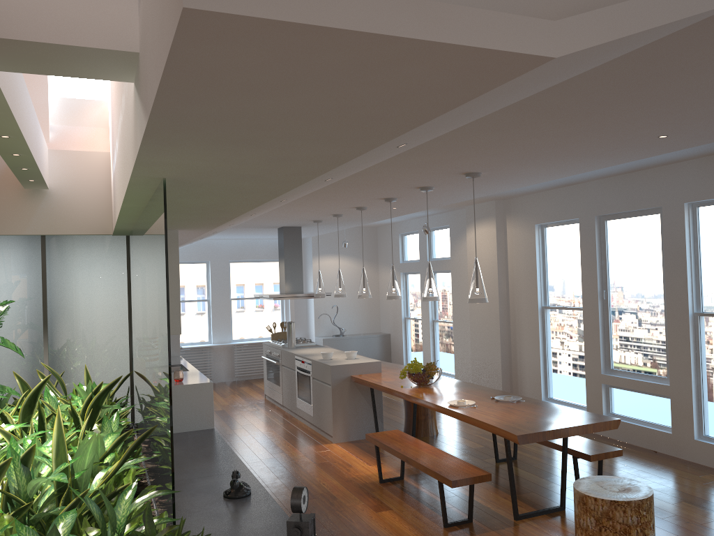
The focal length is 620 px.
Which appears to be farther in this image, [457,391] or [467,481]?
[457,391]

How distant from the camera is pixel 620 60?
2.29 meters

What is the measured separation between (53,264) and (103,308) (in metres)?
0.63

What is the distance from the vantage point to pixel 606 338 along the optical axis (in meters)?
6.56

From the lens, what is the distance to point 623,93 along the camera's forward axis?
273 centimetres

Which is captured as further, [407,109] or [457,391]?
[457,391]

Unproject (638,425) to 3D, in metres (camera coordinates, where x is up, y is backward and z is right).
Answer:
(-1.56, -6.12, 2.78)

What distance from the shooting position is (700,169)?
5426mm

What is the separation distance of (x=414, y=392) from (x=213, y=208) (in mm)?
2536

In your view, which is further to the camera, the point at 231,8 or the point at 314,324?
the point at 314,324

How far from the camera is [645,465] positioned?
18.1 ft

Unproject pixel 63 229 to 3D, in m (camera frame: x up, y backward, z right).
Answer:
(0.37, -5.97, -2.83)

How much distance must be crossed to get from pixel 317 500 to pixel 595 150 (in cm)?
333

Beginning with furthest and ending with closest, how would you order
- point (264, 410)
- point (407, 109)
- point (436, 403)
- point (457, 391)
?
point (264, 410) → point (457, 391) → point (436, 403) → point (407, 109)

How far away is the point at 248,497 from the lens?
3964mm

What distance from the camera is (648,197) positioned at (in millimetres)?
5945

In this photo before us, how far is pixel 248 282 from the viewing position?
11.4 meters

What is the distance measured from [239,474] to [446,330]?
5904 millimetres

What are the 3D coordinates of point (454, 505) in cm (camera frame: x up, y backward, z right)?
(-181, -471, 74)

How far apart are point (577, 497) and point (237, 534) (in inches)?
81.1

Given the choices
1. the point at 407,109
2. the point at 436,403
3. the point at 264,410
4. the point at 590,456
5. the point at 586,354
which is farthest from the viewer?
the point at 264,410

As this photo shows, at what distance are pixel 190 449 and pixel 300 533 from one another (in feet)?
10.1

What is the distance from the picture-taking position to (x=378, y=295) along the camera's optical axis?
11.6m
